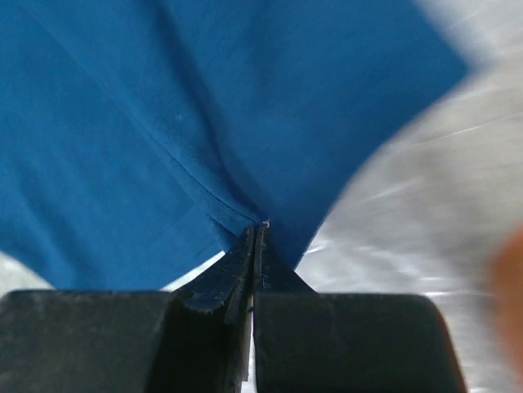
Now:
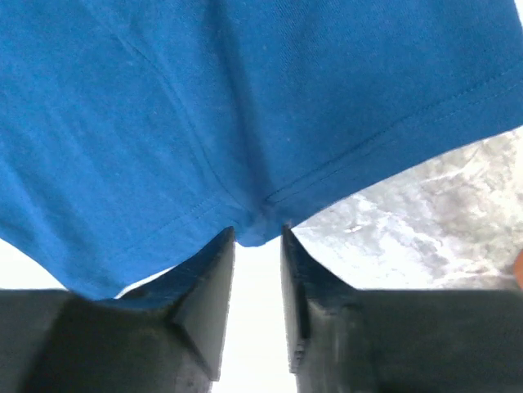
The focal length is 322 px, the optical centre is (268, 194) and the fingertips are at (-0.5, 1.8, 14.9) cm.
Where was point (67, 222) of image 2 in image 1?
[71, 243]
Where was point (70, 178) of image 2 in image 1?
[70, 203]
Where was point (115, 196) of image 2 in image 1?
[109, 217]
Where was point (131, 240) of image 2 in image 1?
[127, 256]
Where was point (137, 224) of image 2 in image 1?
[130, 241]
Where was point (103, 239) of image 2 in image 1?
[102, 257]
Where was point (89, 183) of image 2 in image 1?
[86, 206]
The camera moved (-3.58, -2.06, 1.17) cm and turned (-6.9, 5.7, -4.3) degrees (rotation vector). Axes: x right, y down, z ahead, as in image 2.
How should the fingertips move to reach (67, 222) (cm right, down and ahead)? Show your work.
Match in image 1: (71, 243)
Lens distortion: small
Without the rotation = (71, 243) rotated by (6.9, -5.7, 4.3) degrees = (24, 189)
Shift in x = 24 - 67 = -43 px
Pixels from centre = 24 - 268 = -244 px
Depth = (focal length * move right - pixels from centre * move ahead) / shift = (322 * (-3.58) - (-244) * 1.17) / (-43) = (-1152.76 - (-285.48)) / (-43) = -867.28 / (-43) = 20.2 cm
Right of the camera: about -12.8 cm
Down from the camera: about 1.7 cm
Offset = (right, down, depth) - fingertips = (-12.8, 1.7, 20.2) - (-0.5, 1.8, 14.9) = (-12.3, -0.1, 5.3) cm
Would closing now pinch that exact spot? no
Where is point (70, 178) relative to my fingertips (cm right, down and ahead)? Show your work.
Match in image 1: (70, 203)
Lens distortion: small
Without the rotation = (70, 203) rotated by (6.9, -5.7, 4.3) degrees = (23, 146)
Shift in x = 23 - 70 = -47 px
Pixels from centre = 23 - 268 = -245 px
Depth = (focal length * move right - pixels from centre * move ahead) / shift = (322 * (-3.58) - (-245) * 1.17) / (-47) = (-1152.76 - (-286.65)) / (-47) = -866.11 / (-47) = 18.4 cm
Right of the camera = (x - centre x) * depth / focal length = (70 - 268) * 18.4 / 322 = -11.3 cm
Down from the camera = (y - centre y) * depth / focal length = (178 - 194) * 18.4 / 322 = -0.9 cm
Offset = (right, down, depth) - fingertips = (-11.3, -0.9, 18.4) - (-0.5, 1.8, 14.9) = (-10.8, -2.7, 3.5) cm
Would closing now pinch that exact spot? no
